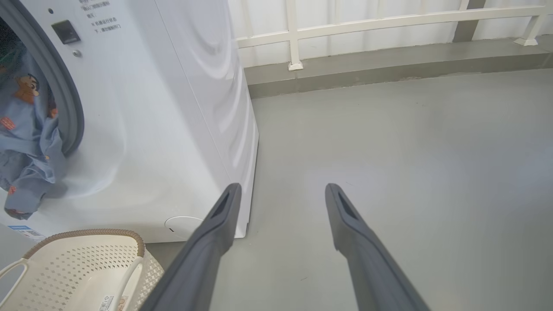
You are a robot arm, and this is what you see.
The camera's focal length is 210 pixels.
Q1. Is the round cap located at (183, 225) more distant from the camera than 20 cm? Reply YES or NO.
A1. YES.

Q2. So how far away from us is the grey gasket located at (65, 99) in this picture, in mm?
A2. Approx. 262 mm.

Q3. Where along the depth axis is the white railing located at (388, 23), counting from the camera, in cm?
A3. Approx. 89.1 cm.

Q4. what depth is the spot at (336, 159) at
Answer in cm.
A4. Approx. 63.7 cm.

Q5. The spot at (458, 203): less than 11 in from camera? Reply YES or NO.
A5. NO.

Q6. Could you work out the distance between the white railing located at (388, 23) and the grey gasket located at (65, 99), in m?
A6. Approx. 1.103 m.

